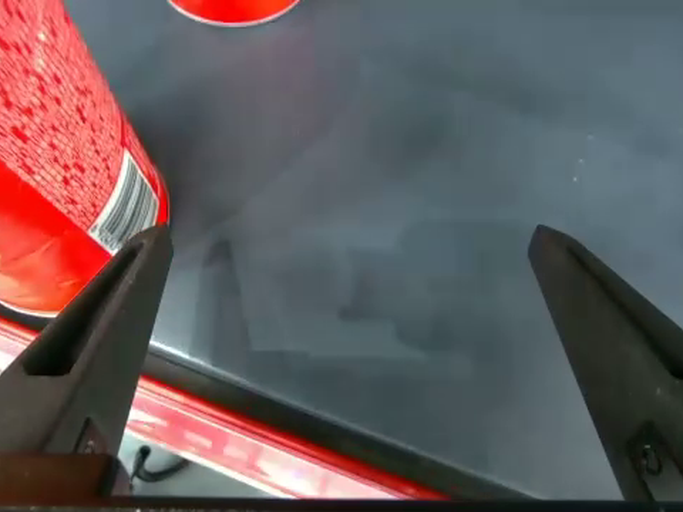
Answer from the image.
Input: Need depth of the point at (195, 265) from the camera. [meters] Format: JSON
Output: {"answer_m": 0.159}
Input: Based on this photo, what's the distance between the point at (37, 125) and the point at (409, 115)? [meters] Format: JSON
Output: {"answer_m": 0.137}
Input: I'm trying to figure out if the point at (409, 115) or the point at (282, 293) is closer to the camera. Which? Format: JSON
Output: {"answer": "point at (282, 293)"}
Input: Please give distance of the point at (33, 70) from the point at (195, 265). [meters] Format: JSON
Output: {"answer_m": 0.082}
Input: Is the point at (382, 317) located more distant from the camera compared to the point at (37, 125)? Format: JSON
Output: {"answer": true}
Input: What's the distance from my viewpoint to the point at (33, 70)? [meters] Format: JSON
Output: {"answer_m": 0.088}
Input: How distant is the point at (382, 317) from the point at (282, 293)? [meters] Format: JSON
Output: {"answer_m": 0.035}
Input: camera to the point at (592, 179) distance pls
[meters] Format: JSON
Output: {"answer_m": 0.191}
